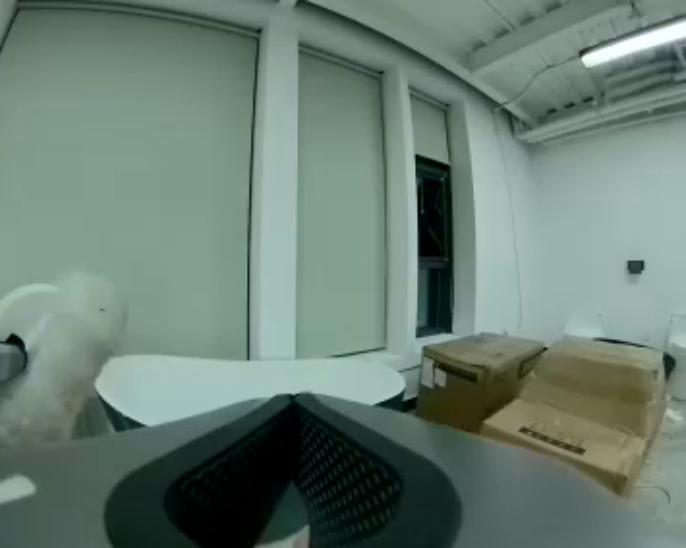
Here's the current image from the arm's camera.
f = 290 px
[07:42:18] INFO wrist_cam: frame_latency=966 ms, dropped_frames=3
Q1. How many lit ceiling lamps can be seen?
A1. One lit ceiling lamp can be seen.

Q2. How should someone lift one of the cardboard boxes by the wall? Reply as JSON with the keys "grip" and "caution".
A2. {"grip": "both hands under opposite bottom edges", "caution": "test the weight first and keep your back straight"}

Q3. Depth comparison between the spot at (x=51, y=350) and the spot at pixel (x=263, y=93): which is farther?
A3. spot at pixel (x=263, y=93)

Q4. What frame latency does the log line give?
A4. 966 ms

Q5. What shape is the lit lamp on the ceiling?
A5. It is a long, straight bar.

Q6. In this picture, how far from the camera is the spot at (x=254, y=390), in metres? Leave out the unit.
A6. 1.23

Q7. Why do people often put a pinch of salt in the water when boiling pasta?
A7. The salt seasons the pasta as it cooks.

